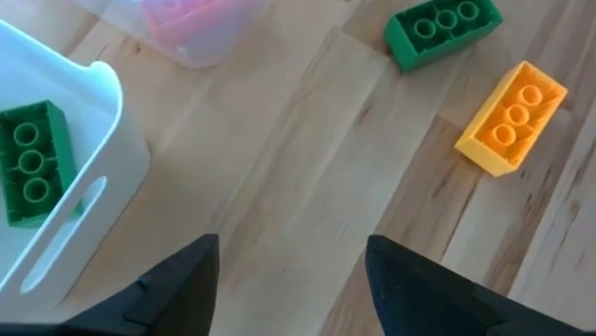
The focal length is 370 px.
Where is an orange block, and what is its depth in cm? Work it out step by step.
Pixel: (510, 113)
Edge pixels: (478, 166), (545, 74)
Apparent span = √((545 - 478)² + (166 - 74)²) = 114 px
True span ≈ 6.8 cm
Depth = focal length × true span / apparent span = 370 × 6.8 / 114 = 22.1 cm
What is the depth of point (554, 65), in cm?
25.0
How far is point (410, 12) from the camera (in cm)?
22.8
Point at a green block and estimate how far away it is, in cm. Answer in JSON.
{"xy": [443, 23], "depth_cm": 23.6}
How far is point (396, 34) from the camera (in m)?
0.232
